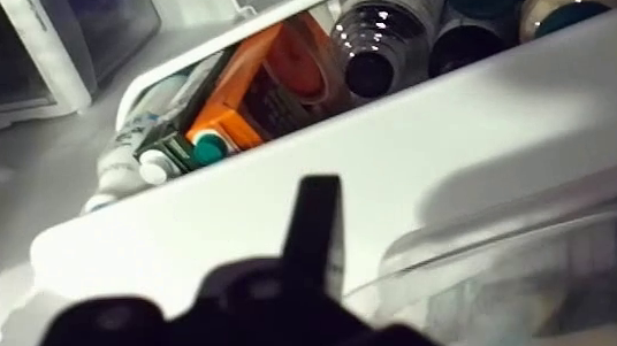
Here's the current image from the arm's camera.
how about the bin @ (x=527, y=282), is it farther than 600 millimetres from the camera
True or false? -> false
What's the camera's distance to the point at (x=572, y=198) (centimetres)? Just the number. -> 34.9
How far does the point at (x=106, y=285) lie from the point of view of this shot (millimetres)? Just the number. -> 719
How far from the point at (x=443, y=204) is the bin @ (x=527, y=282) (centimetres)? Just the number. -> 24.5
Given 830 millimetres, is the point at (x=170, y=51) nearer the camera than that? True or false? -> false
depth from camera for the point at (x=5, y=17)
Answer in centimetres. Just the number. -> 117.9
